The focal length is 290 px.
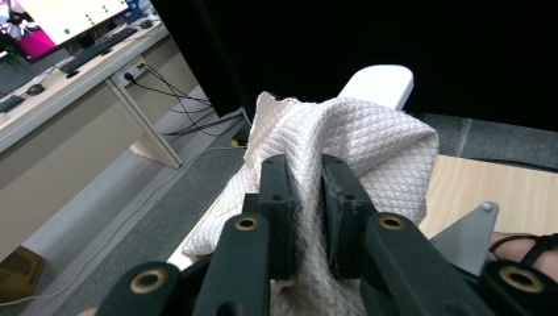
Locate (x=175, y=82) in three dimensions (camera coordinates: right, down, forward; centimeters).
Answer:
(-60.5, -44.6, 167.4)

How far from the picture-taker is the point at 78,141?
4.442ft

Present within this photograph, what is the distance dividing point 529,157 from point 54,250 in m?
2.440

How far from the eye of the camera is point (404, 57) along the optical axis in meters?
1.086

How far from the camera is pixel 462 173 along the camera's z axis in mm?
451

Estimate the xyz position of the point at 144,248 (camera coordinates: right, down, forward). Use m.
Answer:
(-0.687, 0.459, 1.453)

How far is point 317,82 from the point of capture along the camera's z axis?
140.3 cm

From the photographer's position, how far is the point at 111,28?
5.538 ft

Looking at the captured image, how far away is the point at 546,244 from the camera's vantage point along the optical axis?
0.702 feet

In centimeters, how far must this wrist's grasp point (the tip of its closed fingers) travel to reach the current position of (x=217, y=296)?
7.0

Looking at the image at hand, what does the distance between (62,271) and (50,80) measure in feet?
3.288

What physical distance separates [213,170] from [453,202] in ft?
4.694

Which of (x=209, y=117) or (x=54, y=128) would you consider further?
(x=209, y=117)

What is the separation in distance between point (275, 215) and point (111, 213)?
6.560 ft

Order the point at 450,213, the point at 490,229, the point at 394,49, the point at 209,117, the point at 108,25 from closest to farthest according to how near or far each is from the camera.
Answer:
1. the point at 490,229
2. the point at 450,213
3. the point at 394,49
4. the point at 108,25
5. the point at 209,117

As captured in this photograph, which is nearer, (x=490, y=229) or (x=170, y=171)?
(x=490, y=229)

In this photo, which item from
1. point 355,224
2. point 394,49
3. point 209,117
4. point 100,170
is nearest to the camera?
point 355,224

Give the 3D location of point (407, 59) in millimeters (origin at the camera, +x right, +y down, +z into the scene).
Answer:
(493, -377, 1089)

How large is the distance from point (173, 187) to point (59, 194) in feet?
1.807

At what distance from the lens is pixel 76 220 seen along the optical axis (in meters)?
1.824

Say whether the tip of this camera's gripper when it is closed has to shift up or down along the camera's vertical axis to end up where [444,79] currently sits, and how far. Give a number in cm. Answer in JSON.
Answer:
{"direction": "up", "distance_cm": 30.6}

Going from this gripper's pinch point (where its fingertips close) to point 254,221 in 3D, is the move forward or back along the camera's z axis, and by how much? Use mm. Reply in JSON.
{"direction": "back", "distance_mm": 45}

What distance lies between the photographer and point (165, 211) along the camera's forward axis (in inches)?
62.76

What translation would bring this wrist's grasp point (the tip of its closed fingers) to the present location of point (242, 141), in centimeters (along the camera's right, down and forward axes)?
(-23.3, -11.2, 167.1)

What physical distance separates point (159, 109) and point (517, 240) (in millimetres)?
1708

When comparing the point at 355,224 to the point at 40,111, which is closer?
the point at 355,224

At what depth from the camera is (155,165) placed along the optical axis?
1.963 metres
